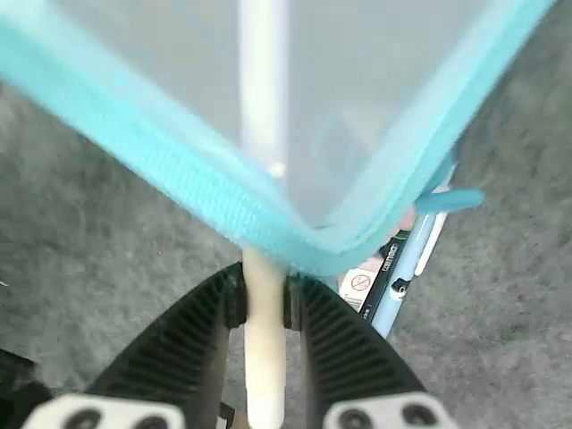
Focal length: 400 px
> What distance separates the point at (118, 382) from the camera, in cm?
about 8.2 centimeters
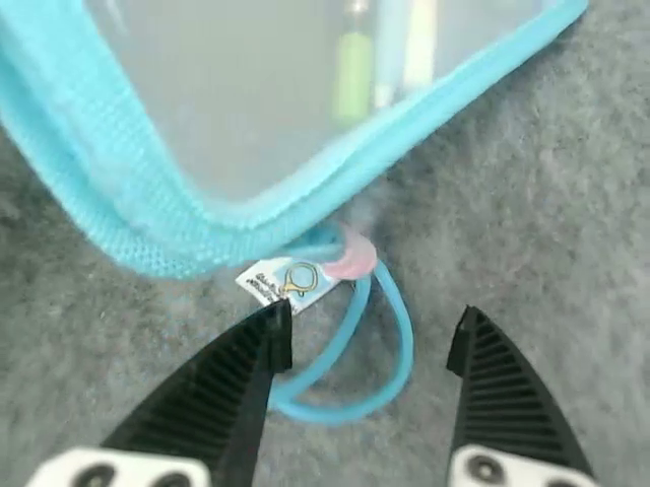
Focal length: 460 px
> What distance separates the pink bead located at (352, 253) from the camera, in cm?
about 16.2 centimeters
